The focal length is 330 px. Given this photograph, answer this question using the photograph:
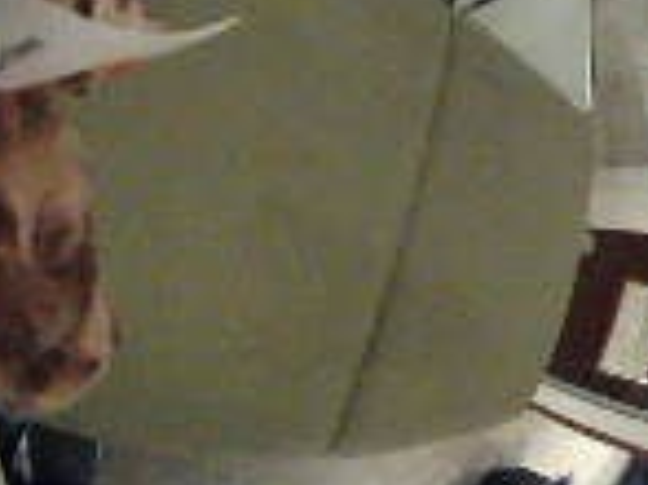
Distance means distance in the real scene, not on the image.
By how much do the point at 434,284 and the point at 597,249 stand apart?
144.1 centimetres

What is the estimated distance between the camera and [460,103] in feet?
1.466

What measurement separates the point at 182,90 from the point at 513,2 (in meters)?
3.094

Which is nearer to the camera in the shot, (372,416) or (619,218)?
(372,416)

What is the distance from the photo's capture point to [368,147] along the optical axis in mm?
400

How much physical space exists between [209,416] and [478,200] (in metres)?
0.486

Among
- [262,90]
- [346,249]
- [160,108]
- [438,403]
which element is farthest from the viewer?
[438,403]

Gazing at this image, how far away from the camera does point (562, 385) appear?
4.151 feet

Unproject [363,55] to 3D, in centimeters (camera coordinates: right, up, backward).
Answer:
(5.2, 23.5, -37.0)

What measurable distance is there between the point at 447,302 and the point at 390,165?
239 mm

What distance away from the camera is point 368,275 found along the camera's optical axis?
1.445ft

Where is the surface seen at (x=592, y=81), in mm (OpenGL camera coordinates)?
(1675, 844, -1473)

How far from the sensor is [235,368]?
39.4 cm

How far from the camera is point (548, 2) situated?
1.717 metres

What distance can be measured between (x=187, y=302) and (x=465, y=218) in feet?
1.310

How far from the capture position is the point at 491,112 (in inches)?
18.75

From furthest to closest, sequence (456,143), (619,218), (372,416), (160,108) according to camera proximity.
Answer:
(619,218), (372,416), (456,143), (160,108)

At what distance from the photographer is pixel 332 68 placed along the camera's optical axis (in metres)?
0.358

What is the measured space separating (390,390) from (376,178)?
1.057 ft

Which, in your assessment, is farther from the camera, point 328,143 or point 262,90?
point 328,143

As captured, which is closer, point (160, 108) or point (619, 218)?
point (160, 108)

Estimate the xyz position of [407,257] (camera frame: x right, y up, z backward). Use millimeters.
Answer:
(115, -24, -458)

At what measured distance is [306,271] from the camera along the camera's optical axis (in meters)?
0.402
